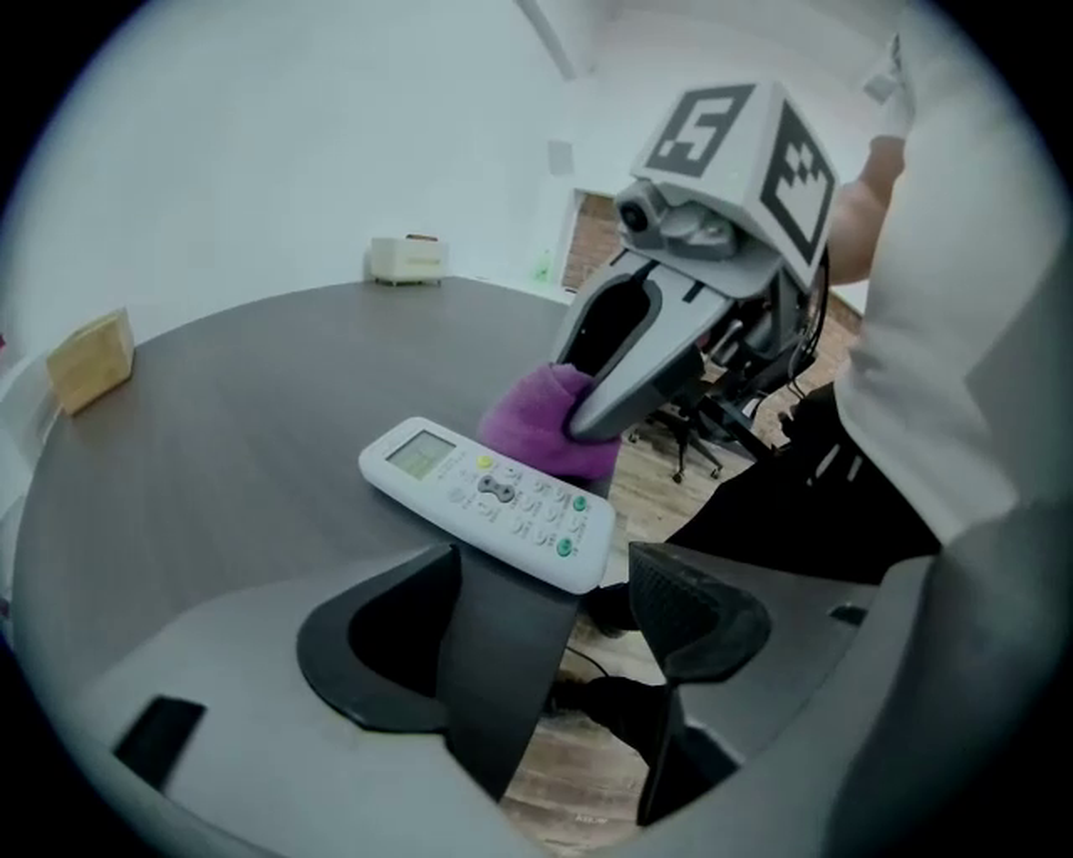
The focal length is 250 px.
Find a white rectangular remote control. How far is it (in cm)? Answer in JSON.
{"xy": [488, 498], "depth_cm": 11.6}
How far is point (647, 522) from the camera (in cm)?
110.2
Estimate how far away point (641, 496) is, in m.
1.226
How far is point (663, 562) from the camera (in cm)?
6.6
